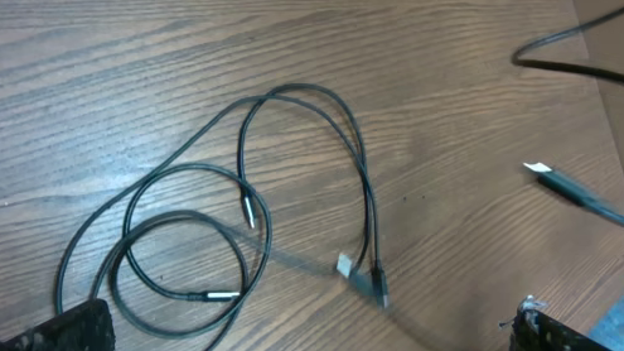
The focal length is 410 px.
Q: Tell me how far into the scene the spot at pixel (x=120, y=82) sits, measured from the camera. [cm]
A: 33.9
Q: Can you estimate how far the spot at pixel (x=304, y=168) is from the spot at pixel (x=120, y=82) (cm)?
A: 18.3
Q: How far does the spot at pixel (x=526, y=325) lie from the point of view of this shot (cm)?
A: 8.9
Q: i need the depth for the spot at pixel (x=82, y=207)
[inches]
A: 12.3
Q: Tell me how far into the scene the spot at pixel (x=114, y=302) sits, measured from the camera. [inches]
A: 12.3
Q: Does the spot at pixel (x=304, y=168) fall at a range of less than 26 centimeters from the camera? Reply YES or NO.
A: NO
